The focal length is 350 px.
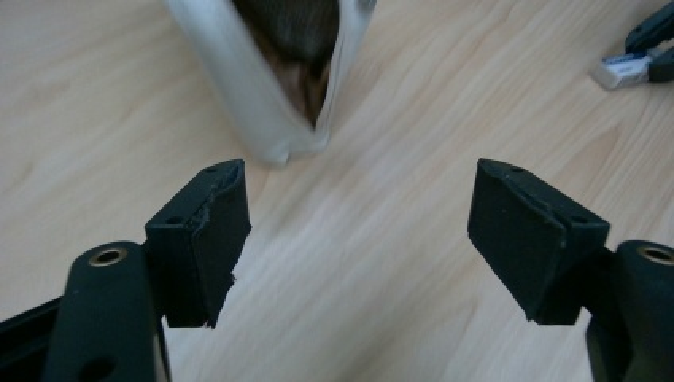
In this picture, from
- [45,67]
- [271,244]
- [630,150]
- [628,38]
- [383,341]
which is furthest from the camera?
[45,67]

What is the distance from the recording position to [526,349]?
140mm

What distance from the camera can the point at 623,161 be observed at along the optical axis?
0.190 metres

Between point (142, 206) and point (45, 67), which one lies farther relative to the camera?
point (45, 67)

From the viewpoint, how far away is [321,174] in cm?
19.3

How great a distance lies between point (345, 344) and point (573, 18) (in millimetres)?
303

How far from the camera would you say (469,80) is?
23.3 centimetres

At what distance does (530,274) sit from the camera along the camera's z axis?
0.080 meters

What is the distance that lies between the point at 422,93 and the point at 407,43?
0.056 m

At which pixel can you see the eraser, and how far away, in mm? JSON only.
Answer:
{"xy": [620, 72], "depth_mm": 216}

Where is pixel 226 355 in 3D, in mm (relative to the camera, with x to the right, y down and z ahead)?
(-46, 68, 142)

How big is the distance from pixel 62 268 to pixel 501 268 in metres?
0.192

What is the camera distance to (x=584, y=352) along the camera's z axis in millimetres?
138

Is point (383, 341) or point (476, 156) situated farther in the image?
point (476, 156)

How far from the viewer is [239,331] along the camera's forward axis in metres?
0.147

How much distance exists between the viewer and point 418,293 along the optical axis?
15.4 centimetres

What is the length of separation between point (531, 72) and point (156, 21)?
30.0 cm

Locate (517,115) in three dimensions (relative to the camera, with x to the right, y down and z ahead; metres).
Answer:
(0.112, -0.047, 0.213)
